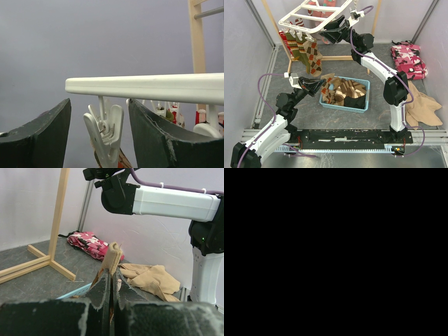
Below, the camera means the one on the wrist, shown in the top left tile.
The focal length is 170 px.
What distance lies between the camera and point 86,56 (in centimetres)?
65.3

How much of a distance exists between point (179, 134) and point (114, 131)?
0.227 feet

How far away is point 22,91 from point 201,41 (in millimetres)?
677

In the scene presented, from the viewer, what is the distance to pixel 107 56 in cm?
64.9

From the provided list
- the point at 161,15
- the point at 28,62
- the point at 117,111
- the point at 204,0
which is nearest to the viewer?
the point at 117,111

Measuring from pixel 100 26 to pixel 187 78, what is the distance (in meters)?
0.590

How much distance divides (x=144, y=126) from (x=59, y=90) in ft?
2.109

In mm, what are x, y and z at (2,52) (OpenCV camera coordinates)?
(-451, -129, 668)

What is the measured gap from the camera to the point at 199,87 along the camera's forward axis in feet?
0.248

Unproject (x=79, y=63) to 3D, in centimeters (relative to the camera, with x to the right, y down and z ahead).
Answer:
(-12.8, -8.1, 66.1)

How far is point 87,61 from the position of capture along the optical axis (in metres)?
0.658

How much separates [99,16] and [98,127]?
0.564 m

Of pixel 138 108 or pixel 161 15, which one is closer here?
pixel 138 108

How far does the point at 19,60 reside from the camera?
0.672 m

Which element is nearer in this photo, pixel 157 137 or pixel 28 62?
pixel 157 137

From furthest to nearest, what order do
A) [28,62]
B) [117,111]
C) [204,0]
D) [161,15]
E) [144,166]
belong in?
1. [28,62]
2. [161,15]
3. [204,0]
4. [117,111]
5. [144,166]

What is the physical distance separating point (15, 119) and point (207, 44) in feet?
2.761

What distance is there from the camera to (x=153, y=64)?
647 millimetres

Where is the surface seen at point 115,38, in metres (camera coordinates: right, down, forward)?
(0.012, -0.170, 0.632)

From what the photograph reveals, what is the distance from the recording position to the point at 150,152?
8.6 cm

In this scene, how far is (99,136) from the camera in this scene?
0.127m

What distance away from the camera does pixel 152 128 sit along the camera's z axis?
8.4 centimetres

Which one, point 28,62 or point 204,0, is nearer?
point 204,0
